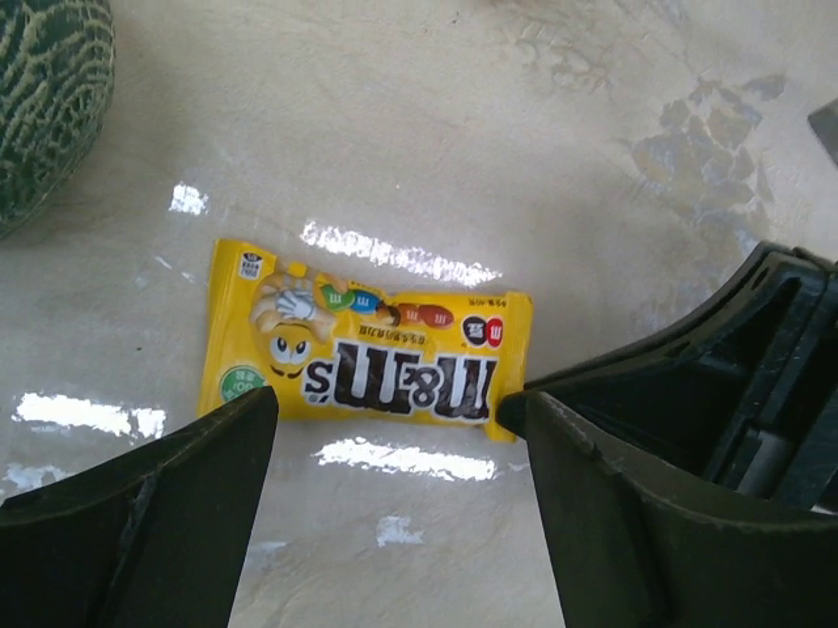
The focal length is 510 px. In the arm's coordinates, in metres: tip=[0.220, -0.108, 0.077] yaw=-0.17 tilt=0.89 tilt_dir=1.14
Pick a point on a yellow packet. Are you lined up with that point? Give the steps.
Yellow packet: at (345, 349)
Spot straight below the gripper: (366, 383)
Gap right in the image ≈ -0.008 m
Gap up in the image ≈ 0.013 m
Image right, in the arm's axes = (cos(yaw), sin(yaw)) = (cos(-0.17), sin(-0.17)) = (0.986, -0.169)
Image up, in the arm's axes = (-sin(yaw), cos(yaw)) = (0.169, 0.986)
Move = gap right · image right + gap up · image up = -0.008 · (0.986, -0.169) + 0.013 · (0.169, 0.986) = (-0.006, 0.014) m
New position = tip + move = (0.220, -0.108) + (-0.006, 0.014) = (0.214, -0.094) m
Length of the move = √((-0.006)² + 0.014²) = 0.015 m
Lined up (within 0.02 m)? 0.015 < 0.02, so yes
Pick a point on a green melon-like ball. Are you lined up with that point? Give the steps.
Green melon-like ball: at (56, 42)
Spot straight below the gripper: (366, 383)
Gap right in the image ≈ -0.079 m
Gap up in the image ≈ 0.081 m
Image right, in the arm's axes = (cos(yaw), sin(yaw)) = (cos(-0.17), sin(-0.17)) = (0.986, -0.169)
Image up, in the arm's axes = (-sin(yaw), cos(yaw)) = (0.169, 0.986)
Move = gap right · image right + gap up · image up = -0.079 · (0.986, -0.169) + 0.081 · (0.169, 0.986) = (-0.064, 0.093) m
New position = tip + move = (0.220, -0.108) + (-0.064, 0.093) = (0.156, -0.015) m
Length of the move = √((-0.064)² + 0.093²) = 0.113 m
Lined up (within 0.02 m)? 0.113 ≥ 0.02, so no
